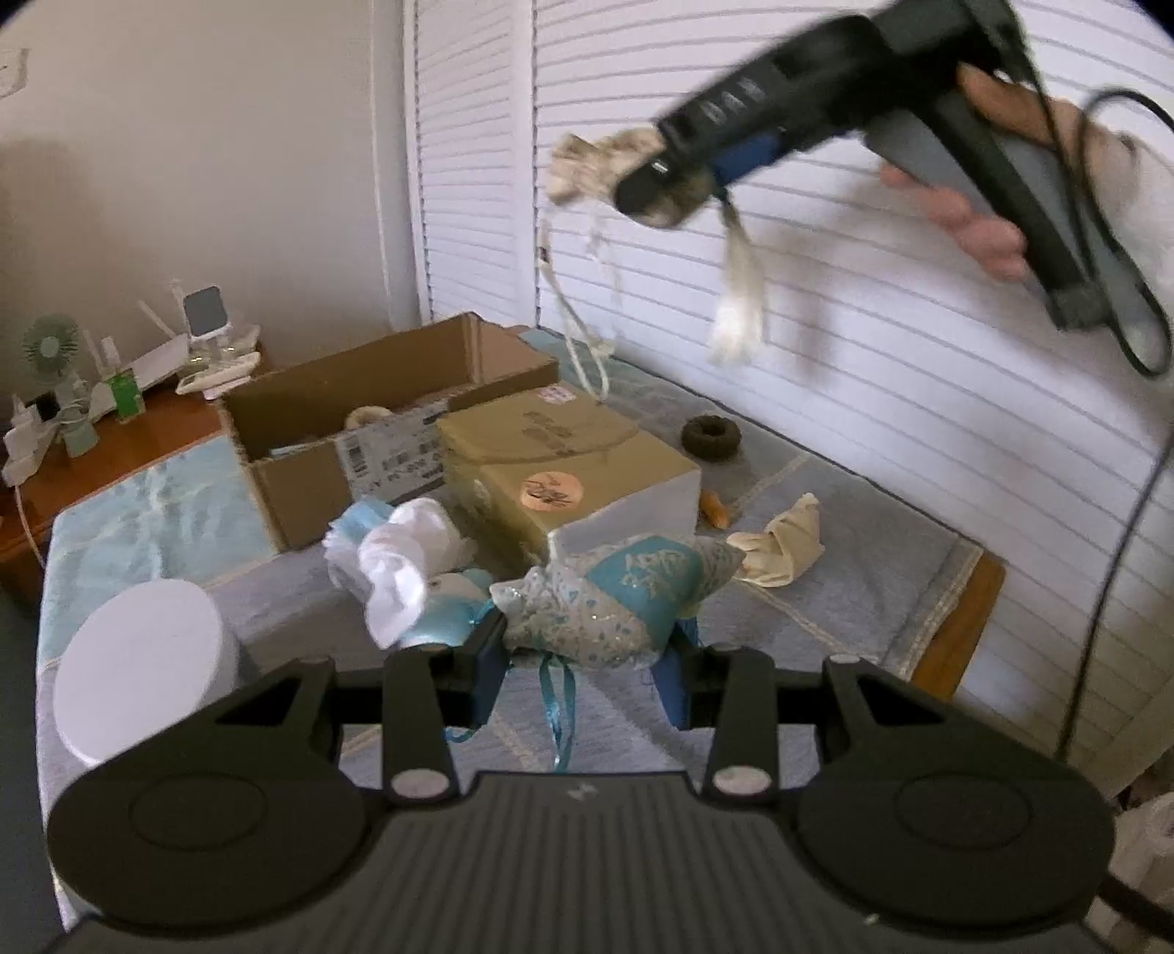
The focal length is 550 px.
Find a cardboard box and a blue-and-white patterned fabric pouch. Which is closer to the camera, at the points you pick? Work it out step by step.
Cardboard box: at (307, 472), depth: about 29.0 cm
Blue-and-white patterned fabric pouch: at (601, 607), depth: about 12.4 cm
Comparison: 12.4 < 29.0
Closer: blue-and-white patterned fabric pouch
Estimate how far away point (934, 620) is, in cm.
25.6
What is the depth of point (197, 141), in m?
0.606
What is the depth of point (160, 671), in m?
0.156
